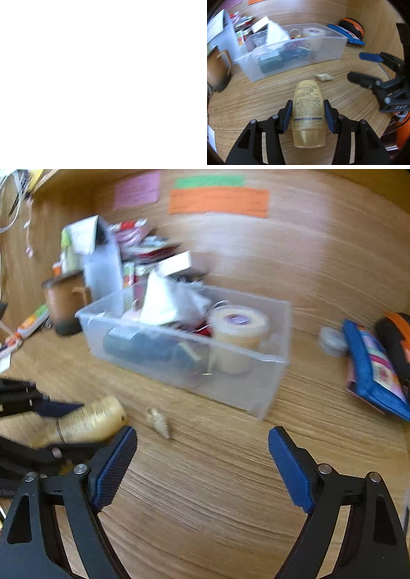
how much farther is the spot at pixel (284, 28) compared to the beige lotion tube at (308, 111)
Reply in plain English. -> Depth difference is 4.7 inches.
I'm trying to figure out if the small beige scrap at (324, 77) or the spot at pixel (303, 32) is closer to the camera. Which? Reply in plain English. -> Looks like the small beige scrap at (324, 77).
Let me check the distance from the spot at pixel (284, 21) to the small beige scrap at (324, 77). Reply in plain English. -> About 12.7 inches.
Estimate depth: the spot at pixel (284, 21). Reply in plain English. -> The camera is 10.3 inches from the spot at pixel (284, 21).
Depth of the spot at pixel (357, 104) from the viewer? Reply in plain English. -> The spot at pixel (357, 104) sits about 5.2 inches away.
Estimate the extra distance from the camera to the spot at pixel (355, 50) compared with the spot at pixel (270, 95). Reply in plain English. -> 6.0 inches.
